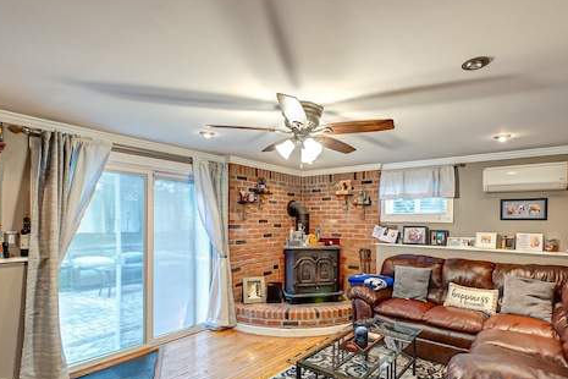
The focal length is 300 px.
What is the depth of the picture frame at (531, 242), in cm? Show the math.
Opposite edges: (515, 242), (543, 242)
Actual size ~ 33.6 cm
Size in pixels = 543 - 515 = 28 px
Depth = focal length * actual size / size in pixels = 300 * 33.6 / 28 = 360.0 cm
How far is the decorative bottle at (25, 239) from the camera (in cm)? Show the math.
Opposite edges: (26, 216), (22, 256)
Actual size ~ 34.0 cm
Size in pixels = sqrt((26 - 22)**2 + (256 - 216)**2) = 40 px
Depth = focal length * actual size / size in pixels = 300 * 34.0 / 40 = 255.0 cm
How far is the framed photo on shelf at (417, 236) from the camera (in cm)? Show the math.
Opposite edges: (401, 235), (428, 235)
Actual size ~ 37.7 cm
Size in pixels = 428 - 401 = 27 px
Depth = focal length * actual size / size in pixels = 300 * 37.7 / 27 = 418.9 cm
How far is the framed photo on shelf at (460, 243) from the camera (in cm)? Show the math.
Opposite edges: (446, 242), (474, 242)
Actual size ~ 36.3 cm
Size in pixels = 474 - 446 = 28 px
Depth = focal length * actual size / size in pixels = 300 * 36.3 / 28 = 388.9 cm
